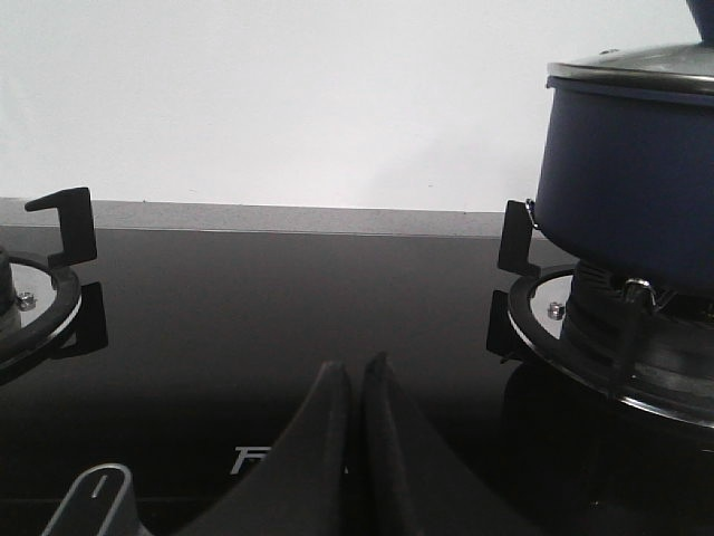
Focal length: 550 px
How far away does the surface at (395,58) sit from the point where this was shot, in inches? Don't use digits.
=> Twenty inches.
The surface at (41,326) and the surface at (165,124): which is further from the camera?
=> The surface at (165,124).
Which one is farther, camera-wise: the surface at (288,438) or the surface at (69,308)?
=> The surface at (69,308).
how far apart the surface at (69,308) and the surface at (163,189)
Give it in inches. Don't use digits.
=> Nine inches.
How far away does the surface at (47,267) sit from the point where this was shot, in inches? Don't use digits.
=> Fourteen inches.
